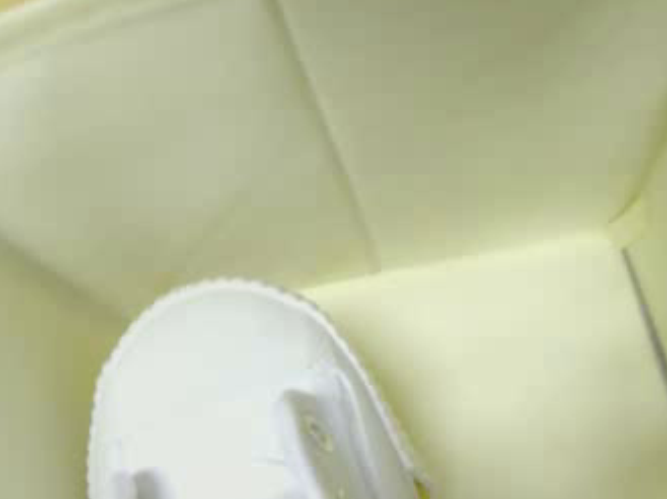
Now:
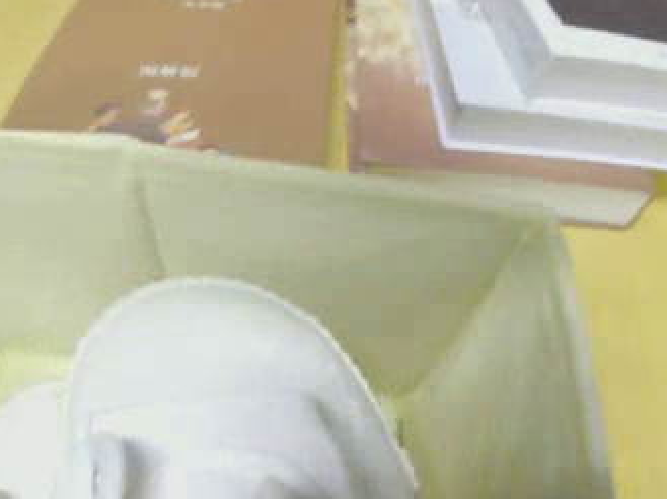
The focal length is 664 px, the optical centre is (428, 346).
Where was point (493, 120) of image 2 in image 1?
out of view
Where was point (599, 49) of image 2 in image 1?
out of view
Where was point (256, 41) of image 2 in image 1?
out of view
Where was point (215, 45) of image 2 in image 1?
out of view
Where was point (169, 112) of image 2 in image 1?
hidden
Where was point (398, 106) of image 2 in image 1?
out of view
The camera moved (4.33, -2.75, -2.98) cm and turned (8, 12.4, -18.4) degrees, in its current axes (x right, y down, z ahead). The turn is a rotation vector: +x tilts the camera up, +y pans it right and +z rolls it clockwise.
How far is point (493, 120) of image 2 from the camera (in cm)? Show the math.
Match in image 1: out of view, so can't triangulate
Depth ≈ 31.6 cm
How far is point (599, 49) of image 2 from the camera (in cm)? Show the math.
Match in image 1: out of view, so can't triangulate
Depth ≈ 29.1 cm
